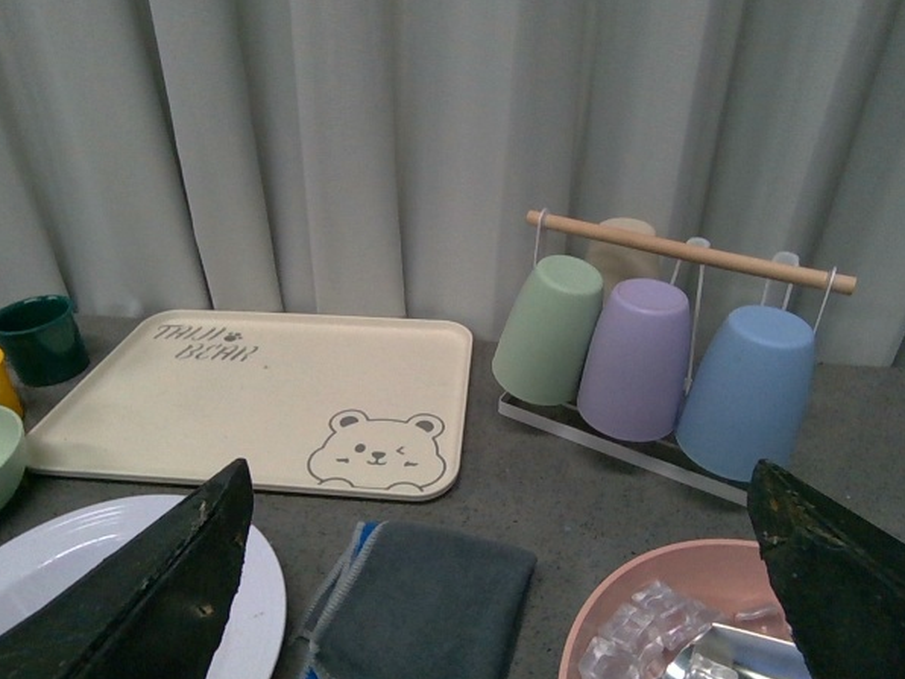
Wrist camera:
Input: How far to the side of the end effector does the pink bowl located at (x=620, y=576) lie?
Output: right: 8.1 cm
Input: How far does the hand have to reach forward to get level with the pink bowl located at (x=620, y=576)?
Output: 12.2 cm
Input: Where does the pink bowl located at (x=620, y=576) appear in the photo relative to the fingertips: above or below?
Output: below
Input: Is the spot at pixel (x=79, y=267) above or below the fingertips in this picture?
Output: above
